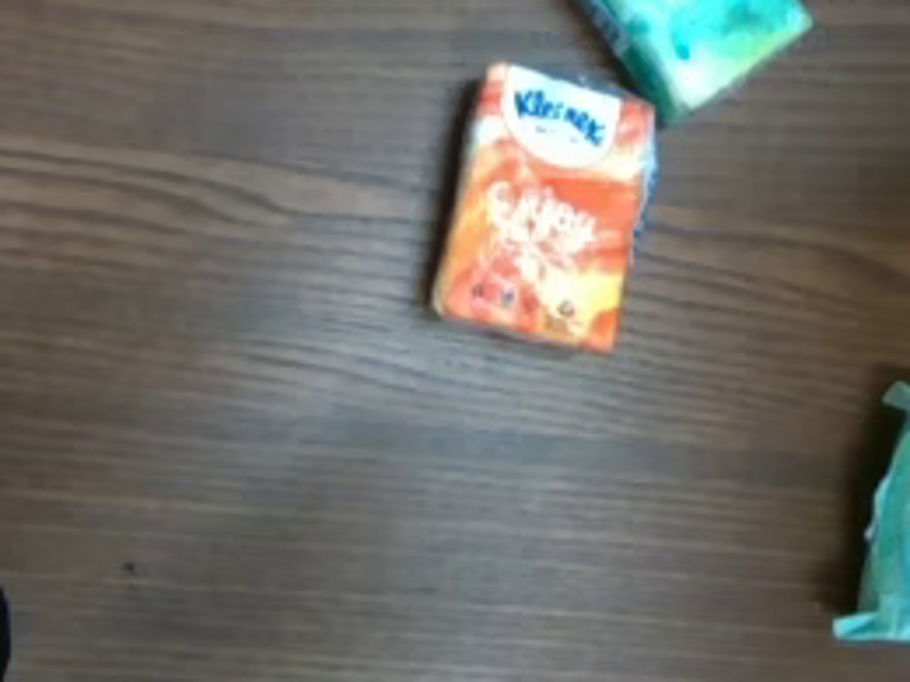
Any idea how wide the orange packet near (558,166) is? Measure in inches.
Approx. 2.0 in.

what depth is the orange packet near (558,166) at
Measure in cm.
Approx. 31.9 cm.

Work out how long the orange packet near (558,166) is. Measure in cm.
Approx. 7.1 cm.

